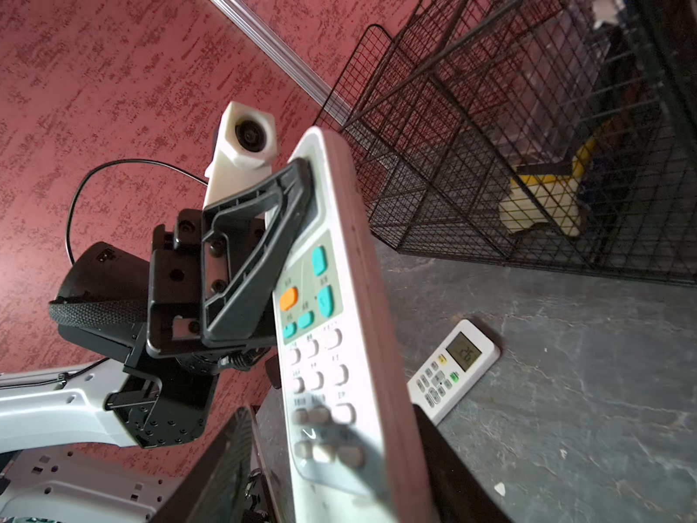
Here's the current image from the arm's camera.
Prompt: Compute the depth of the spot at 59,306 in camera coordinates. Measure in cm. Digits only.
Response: 16.9

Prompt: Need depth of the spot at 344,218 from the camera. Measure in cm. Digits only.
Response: 8.7

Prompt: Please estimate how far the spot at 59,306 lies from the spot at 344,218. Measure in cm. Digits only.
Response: 20.2

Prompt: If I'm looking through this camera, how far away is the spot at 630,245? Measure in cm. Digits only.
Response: 28.5

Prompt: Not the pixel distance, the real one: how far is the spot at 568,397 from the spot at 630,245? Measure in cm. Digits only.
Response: 13.9

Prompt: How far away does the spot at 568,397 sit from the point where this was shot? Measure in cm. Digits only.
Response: 26.5

